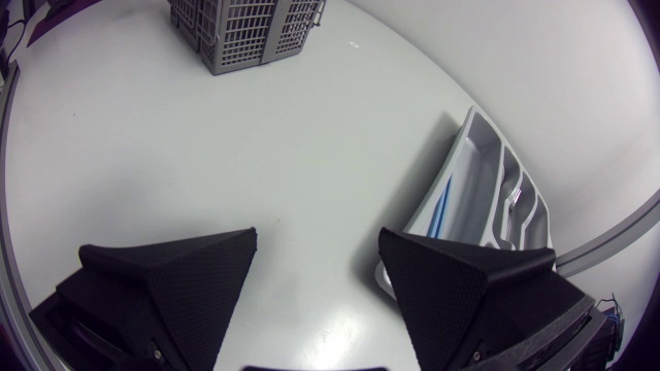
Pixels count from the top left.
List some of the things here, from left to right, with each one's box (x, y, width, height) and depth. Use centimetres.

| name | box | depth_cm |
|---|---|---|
| gray plastic basket | [168, 0, 32, 53] | 21.6 |
| gray plastic basket | [170, 0, 155, 74] | 20.4 |
| gray cutlery tray | [375, 107, 177, 190] | 26.4 |

